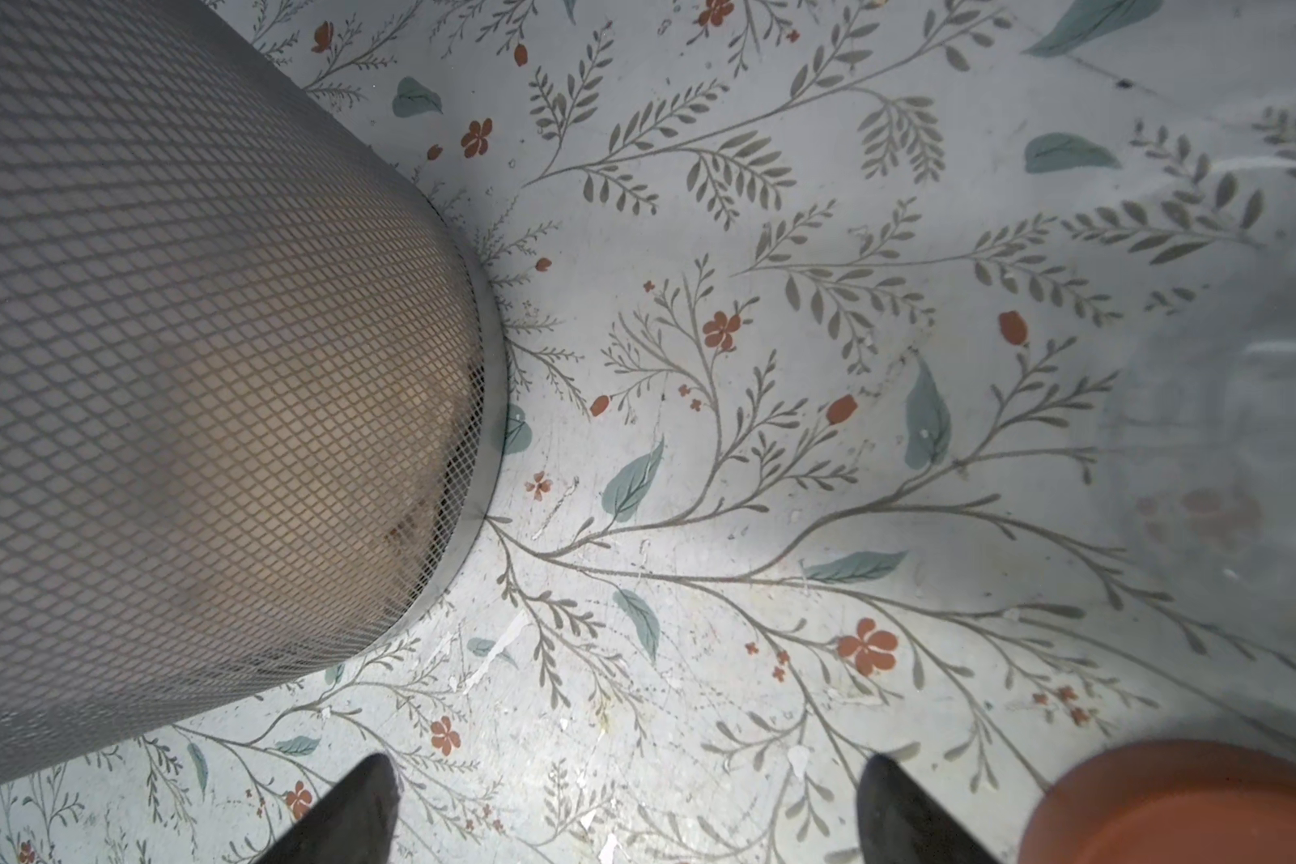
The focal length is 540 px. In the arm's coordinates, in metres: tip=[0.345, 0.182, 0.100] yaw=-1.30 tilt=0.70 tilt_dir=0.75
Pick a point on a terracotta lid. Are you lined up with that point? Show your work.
Terracotta lid: pixel (1203, 858)
Spot straight below the gripper: (736, 684)
Gap right in the picture ≈ 0.106 m
Gap up in the picture ≈ -0.022 m
Picture right, in the arm's axes = (cos(yaw), sin(yaw)) = (cos(-1.30), sin(-1.30)) = (0.267, -0.964)
Picture up, in the arm's axes = (-sin(yaw), cos(yaw)) = (0.964, 0.267)
Move = gap right · picture right + gap up · picture up = 0.106 · (0.267, -0.964) + (-0.022) · (0.964, 0.267) = (0.007, -0.108) m
New position = tip + move = (0.345, 0.182) + (0.007, -0.108) = (0.352, 0.074) m
Length of the move = √(0.007² + (-0.108)²) = 0.108 m
Lined up (within 0.02 m)? 0.108 ≥ 0.02, so no
